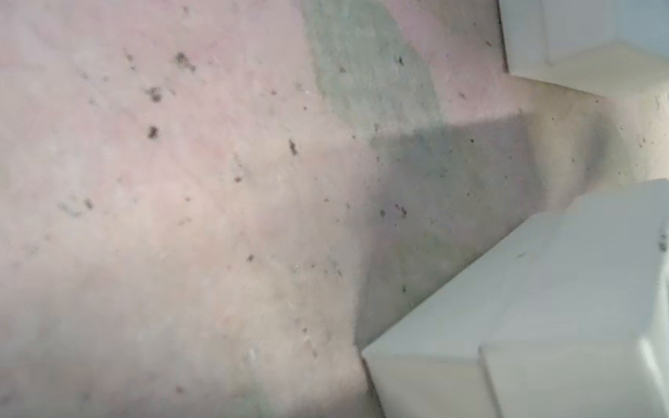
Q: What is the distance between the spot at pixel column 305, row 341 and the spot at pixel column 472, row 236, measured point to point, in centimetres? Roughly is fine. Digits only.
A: 5
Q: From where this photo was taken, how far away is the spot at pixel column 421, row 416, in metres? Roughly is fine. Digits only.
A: 0.10
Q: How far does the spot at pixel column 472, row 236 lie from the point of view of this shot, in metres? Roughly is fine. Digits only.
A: 0.12
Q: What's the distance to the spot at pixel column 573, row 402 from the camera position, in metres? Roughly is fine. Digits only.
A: 0.08
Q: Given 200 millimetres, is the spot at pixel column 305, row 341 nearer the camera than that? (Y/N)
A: Y
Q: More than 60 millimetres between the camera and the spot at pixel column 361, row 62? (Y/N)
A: Y
